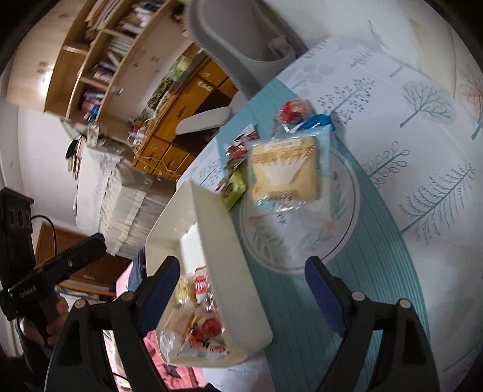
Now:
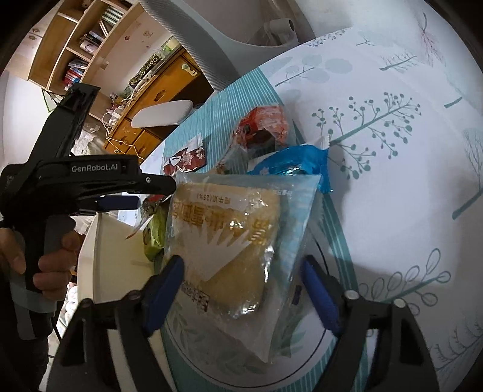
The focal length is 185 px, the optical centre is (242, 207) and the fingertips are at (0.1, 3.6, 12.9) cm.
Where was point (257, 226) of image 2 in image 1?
[309, 149]
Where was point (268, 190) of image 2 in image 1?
[308, 135]
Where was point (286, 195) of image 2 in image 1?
[316, 136]
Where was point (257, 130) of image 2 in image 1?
[292, 112]
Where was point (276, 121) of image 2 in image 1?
[301, 107]
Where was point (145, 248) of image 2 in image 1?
[225, 201]
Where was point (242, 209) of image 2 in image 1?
[299, 145]
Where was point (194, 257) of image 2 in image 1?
[276, 176]
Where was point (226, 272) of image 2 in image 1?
[298, 175]
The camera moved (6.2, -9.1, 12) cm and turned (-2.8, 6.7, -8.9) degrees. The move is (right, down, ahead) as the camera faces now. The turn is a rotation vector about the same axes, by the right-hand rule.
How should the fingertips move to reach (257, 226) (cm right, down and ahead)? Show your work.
Same point in image 1: (309, 149)
Lens distortion: too large to triangulate
Depth by eye ≈ 11.7 cm
Right of the camera = (x − centre x) × depth / focal length = (257 − 242) × 11.7 / 185 = 0.9 cm
Down from the camera = (y − centre y) × depth / focal length = (226 − 207) × 11.7 / 185 = 1.2 cm
From the fingertips = (right, down, depth) − fingertips = (0.9, 1.2, 11.7) − (0.1, 3.6, 12.9) = (0.8, -2.4, -1.2) cm
Between the fingers? no
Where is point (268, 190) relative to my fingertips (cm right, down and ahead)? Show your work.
Same point in image 1: (308, 135)
Lens distortion: too large to triangulate
Depth by eye ≈ 12.3 cm
Right of the camera = (x − centre x) × depth / focal length = (268 − 242) × 12.3 / 185 = 1.7 cm
Down from the camera = (y − centre y) × depth / focal length = (190 − 207) × 12.3 / 185 = -1.1 cm
From the fingertips = (right, down, depth) − fingertips = (1.7, -1.1, 12.3) − (0.1, 3.6, 12.9) = (1.6, -4.7, -0.6) cm
Between the fingers? no
